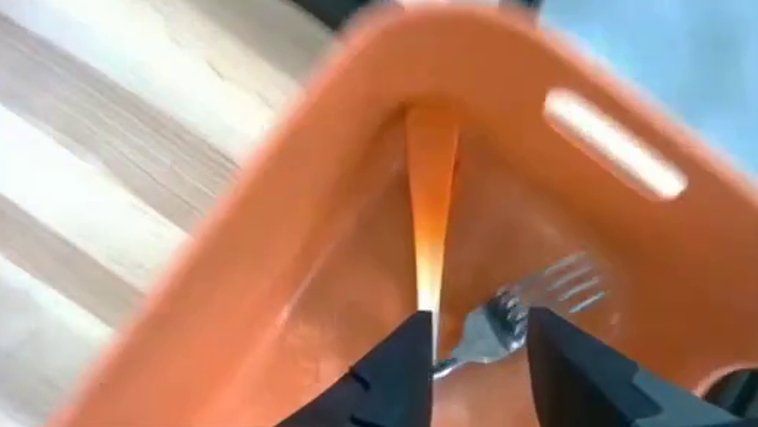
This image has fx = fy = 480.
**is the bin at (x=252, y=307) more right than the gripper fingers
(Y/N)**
N

